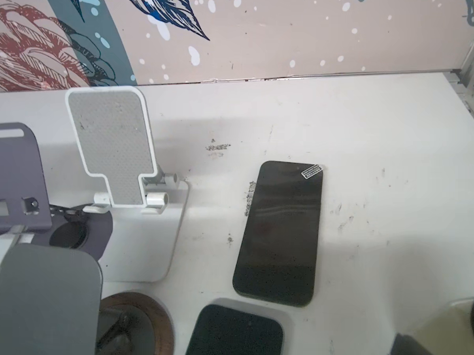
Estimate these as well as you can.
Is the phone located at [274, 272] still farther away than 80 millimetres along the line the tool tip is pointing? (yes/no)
Yes
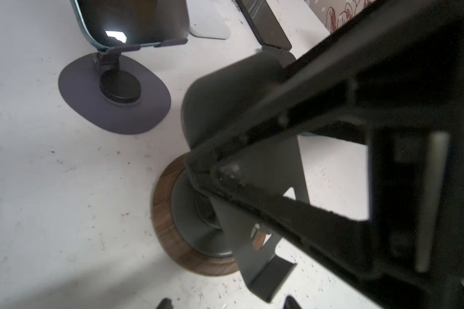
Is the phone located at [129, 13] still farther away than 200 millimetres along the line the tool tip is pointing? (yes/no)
No
